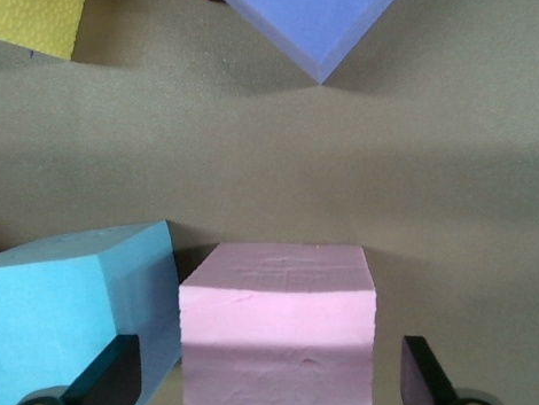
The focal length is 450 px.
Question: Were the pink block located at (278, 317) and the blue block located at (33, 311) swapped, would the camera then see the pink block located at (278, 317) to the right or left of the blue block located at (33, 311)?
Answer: left

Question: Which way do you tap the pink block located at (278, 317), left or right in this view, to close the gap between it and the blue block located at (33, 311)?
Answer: left

